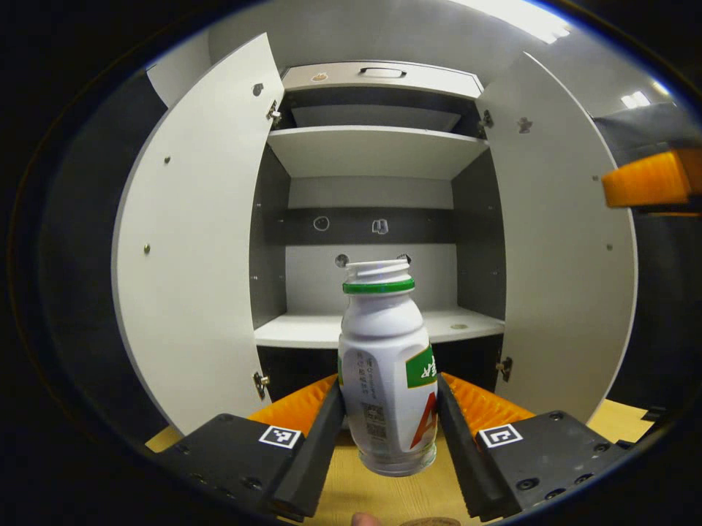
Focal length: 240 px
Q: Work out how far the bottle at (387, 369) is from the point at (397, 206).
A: 23.7 inches
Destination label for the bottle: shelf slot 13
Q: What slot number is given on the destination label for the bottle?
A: Slot 13.
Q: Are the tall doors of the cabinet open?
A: Yes, they are open.
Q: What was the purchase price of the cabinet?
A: The photo cannot show its price.
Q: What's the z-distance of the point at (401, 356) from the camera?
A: 4.1 inches
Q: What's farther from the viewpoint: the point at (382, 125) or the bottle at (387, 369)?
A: The point at (382, 125)
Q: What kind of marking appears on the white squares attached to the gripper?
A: Black-and-white fiducial marker patterns.
